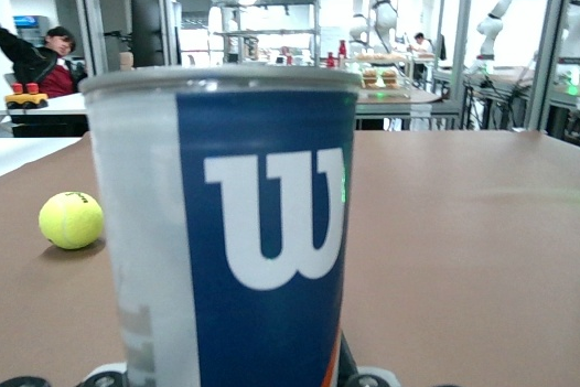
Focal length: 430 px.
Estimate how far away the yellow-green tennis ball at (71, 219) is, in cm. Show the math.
Physical span ~ 6.4 cm
Opposite edges: (71, 192), (71, 248)
Span in pixels = 248 - 192 = 56 px
Depth = focal length * physical span / span in pixels = 430 * 6.4 / 56 = 49.1 cm
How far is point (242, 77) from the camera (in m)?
0.071
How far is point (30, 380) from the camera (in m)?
0.112
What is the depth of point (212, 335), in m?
0.080
